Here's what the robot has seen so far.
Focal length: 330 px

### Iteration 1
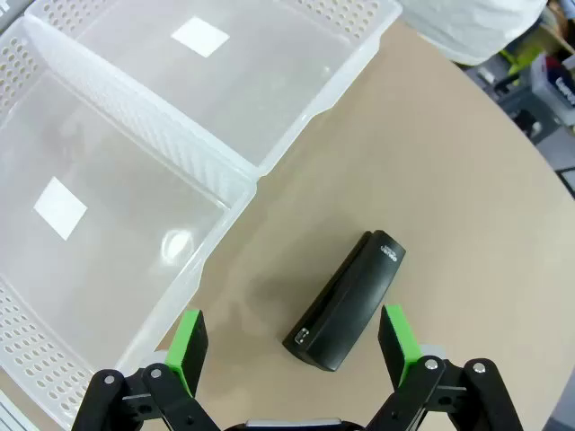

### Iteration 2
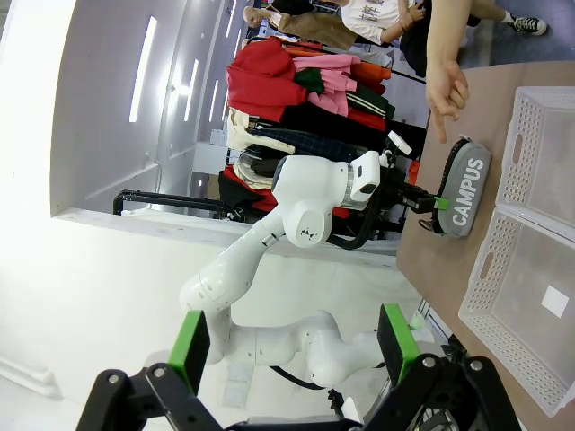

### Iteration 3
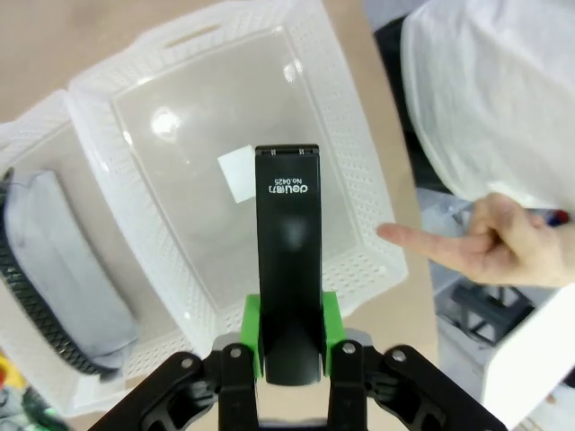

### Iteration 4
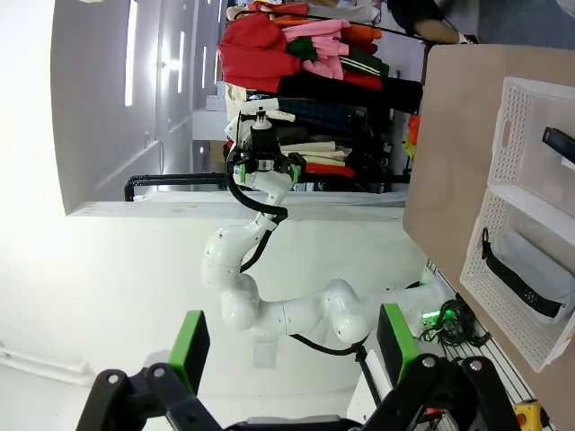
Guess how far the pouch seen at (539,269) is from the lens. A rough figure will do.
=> 447 millimeters
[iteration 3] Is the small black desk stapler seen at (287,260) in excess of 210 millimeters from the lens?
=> no
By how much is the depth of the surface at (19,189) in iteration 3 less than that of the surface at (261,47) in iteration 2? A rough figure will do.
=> 1360 millimeters
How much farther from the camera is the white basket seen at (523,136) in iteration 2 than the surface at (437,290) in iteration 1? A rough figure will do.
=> 162 millimeters
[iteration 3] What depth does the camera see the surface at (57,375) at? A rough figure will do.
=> 285 millimeters
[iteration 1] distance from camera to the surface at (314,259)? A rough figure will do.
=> 262 millimeters
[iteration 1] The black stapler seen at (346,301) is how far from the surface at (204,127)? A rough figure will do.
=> 181 millimeters
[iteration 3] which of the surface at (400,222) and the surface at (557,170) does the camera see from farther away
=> the surface at (400,222)
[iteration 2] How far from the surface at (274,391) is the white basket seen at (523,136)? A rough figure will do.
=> 2174 millimeters
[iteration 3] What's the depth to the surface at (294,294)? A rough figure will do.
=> 135 millimeters
